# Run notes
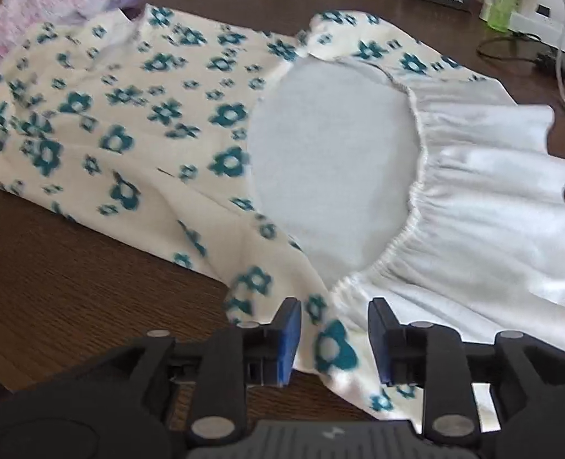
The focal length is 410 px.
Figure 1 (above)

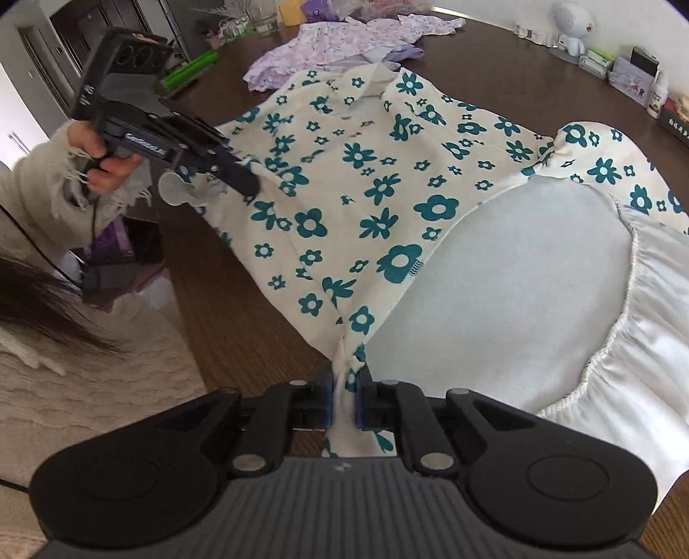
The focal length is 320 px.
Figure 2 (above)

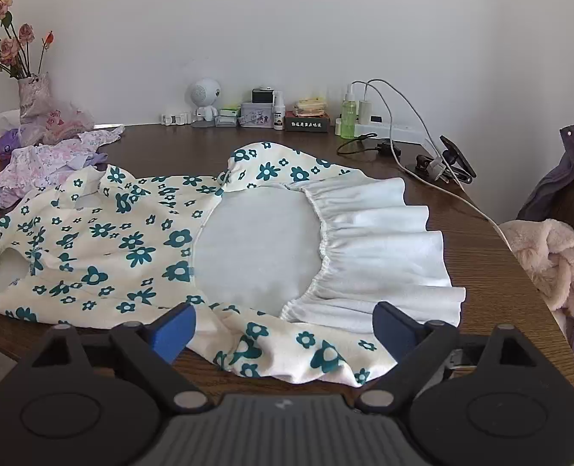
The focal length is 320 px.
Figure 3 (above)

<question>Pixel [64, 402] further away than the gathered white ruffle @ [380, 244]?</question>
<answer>No.</answer>
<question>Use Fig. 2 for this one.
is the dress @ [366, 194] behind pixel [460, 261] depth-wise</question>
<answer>Yes.</answer>
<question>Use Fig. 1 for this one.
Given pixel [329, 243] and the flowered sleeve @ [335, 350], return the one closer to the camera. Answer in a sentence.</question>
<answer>Comparing how far pixel [329, 243] and the flowered sleeve @ [335, 350] are from the camera, the nearer is the flowered sleeve @ [335, 350].</answer>
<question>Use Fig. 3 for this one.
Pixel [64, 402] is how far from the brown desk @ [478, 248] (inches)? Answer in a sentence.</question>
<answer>Measured point to point, the brown desk @ [478, 248] and pixel [64, 402] are 15.8 inches apart.</answer>
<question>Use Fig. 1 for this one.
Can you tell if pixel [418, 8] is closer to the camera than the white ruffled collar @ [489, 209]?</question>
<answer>No.</answer>
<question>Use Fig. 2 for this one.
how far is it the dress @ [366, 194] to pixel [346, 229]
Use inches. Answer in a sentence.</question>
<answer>Measured in 3D, the distance from the dress @ [366, 194] to pixel [346, 229] is 1.7 inches.</answer>
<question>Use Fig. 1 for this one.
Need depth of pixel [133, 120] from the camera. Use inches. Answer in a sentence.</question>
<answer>By my estimate, pixel [133, 120] is 12.5 inches from the camera.</answer>
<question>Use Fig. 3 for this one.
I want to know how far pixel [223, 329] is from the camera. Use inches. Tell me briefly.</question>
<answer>Along the camera's viewing axis, pixel [223, 329] is 8.4 inches out.</answer>
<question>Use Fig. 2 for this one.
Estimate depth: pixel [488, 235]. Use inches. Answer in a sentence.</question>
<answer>Relative to the camera, pixel [488, 235] sits at a depth of 8.9 inches.</answer>
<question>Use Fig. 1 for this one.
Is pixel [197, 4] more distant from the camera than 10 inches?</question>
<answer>Yes.</answer>
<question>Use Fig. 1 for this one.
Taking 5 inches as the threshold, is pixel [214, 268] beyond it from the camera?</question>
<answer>Yes.</answer>
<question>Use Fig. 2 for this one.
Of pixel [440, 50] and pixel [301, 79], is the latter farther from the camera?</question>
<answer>No.</answer>
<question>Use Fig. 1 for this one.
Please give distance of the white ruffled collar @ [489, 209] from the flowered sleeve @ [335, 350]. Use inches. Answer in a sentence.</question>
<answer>The direct distance between the white ruffled collar @ [489, 209] and the flowered sleeve @ [335, 350] works out to 6.0 inches.</answer>
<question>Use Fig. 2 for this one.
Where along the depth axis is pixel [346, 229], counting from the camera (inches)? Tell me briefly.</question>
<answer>The camera depth at pixel [346, 229] is 9.8 inches.</answer>
